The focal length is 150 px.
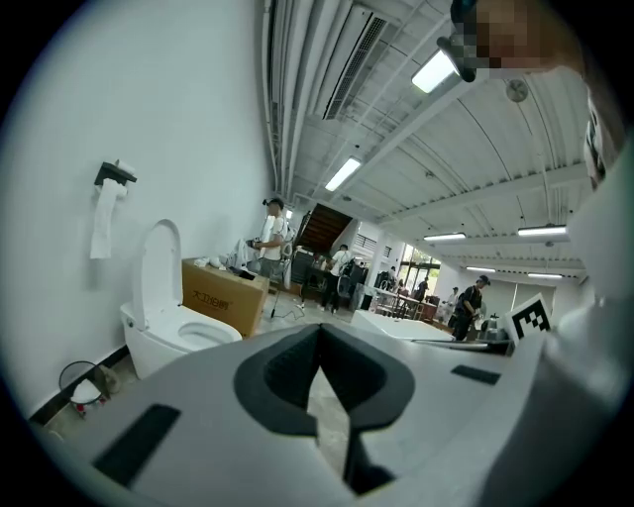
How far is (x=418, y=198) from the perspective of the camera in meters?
2.647

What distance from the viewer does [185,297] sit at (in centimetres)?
104.0

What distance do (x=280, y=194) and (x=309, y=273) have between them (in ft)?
7.779

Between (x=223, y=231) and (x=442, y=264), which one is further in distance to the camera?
(x=442, y=264)

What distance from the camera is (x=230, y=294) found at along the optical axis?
1130 mm

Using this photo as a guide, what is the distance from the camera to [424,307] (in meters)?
4.520

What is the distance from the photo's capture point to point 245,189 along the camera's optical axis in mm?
2033

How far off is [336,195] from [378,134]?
6.326 ft

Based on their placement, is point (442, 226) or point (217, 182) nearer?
point (217, 182)

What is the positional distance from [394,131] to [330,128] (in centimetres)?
89.1

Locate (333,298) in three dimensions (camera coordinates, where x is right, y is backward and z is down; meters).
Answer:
(0.379, -3.307, 1.045)

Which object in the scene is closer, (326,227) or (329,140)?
(329,140)

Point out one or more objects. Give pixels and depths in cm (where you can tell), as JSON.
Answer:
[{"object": "paper roll", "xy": [102, 213]}, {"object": "cardboard box", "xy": [223, 298], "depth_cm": 111.6}]

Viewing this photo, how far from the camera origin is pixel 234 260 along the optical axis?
197.2cm

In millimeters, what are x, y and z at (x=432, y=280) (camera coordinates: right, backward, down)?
(4166, -4581, 1016)

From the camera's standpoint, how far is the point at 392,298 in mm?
4316

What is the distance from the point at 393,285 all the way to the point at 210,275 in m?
4.954

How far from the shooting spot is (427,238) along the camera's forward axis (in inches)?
134.60
